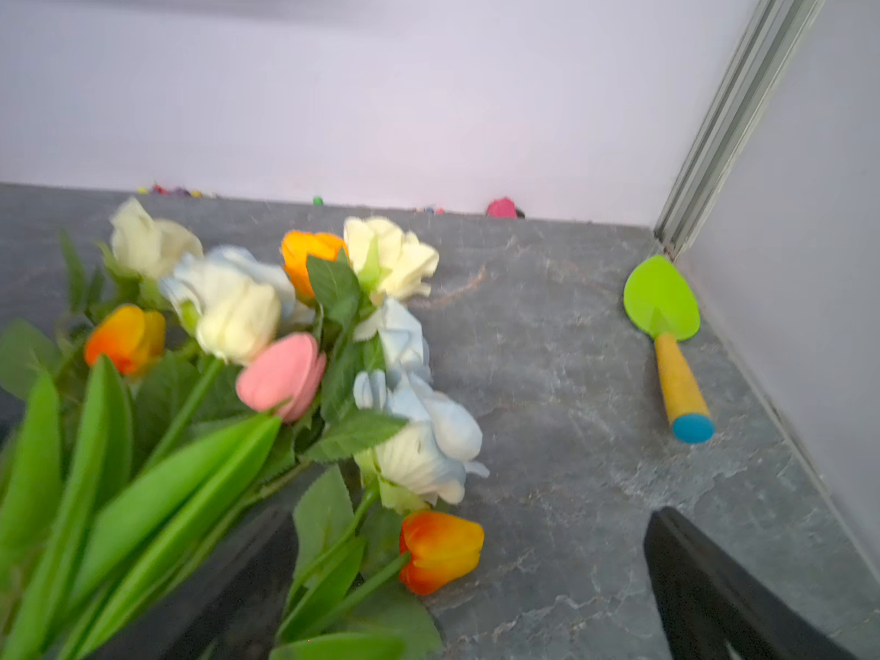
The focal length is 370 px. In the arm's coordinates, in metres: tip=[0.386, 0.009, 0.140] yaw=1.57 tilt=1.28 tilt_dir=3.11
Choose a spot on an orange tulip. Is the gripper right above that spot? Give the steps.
Orange tulip: at (440, 539)
Spot straight below the gripper: (446, 633)
Gap right in the picture ≈ -0.006 m
Gap up in the picture ≈ 0.029 m
Picture right, in the arm's axes = (cos(yaw), sin(yaw)) = (cos(1.57), sin(1.57)) = (0.001, 1.000)
Picture up, in the arm's axes = (-sin(yaw), cos(yaw)) = (-1.000, 0.001)
Move = gap right × picture right + gap up × picture up = -0.006 × (0.001, 1.000) + 0.029 × (-1.000, 0.001) = (-0.029, -0.006) m
New position = tip + move = (0.386, 0.009) + (-0.029, -0.006) = (0.357, 0.003) m
Length of the move = √((-0.029)² + (-0.006)²) = 0.030 m
Lined up (within 0.02 m)? 0.030 ≥ 0.02, so no
